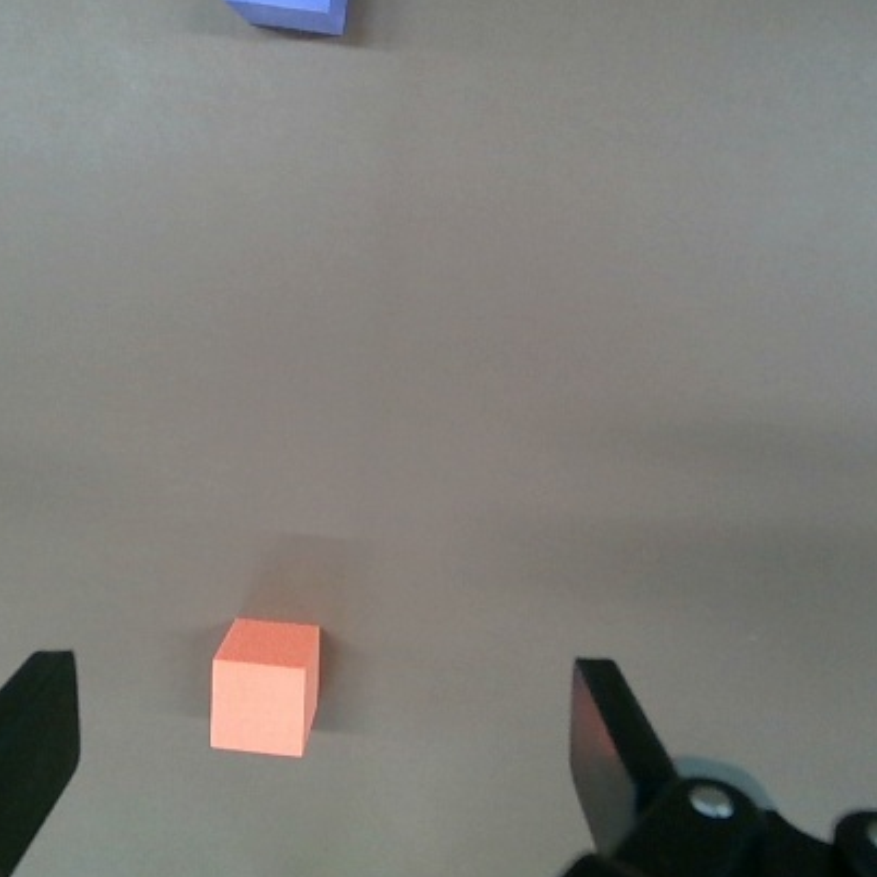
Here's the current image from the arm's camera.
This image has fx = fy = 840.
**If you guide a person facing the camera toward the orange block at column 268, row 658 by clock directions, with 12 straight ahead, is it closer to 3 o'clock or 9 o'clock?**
3 o'clock.

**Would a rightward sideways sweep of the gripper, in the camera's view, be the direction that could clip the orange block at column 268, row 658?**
No.

